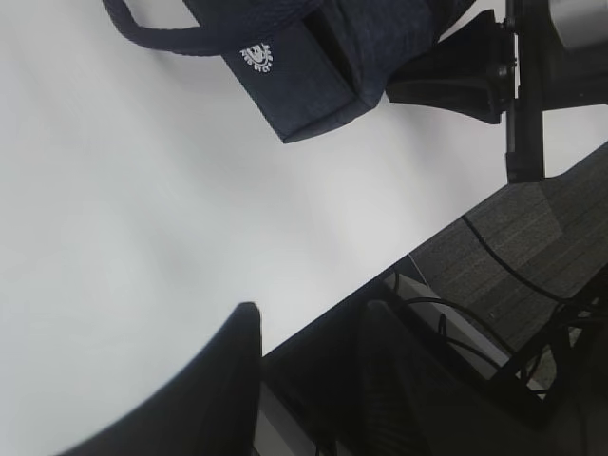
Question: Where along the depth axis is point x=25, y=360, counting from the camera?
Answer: About 0.360 metres.

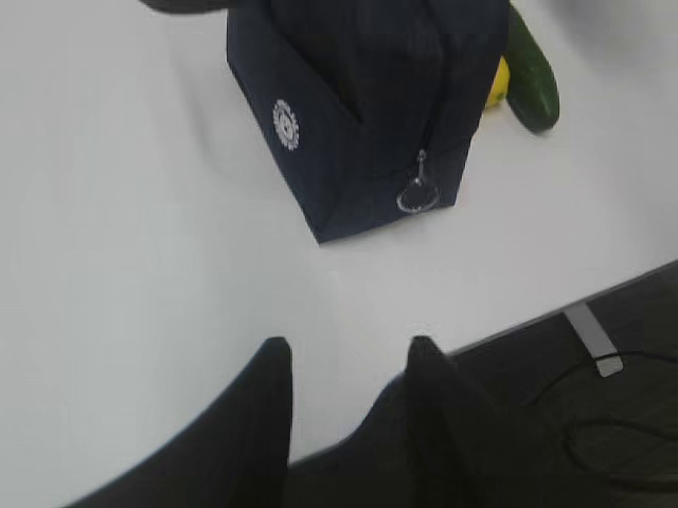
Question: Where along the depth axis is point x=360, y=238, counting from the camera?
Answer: About 0.409 metres.

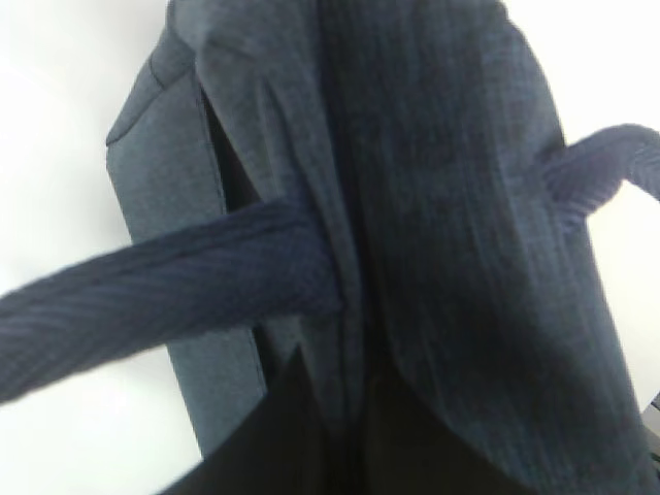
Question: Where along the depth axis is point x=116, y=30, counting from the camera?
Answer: About 0.254 metres.

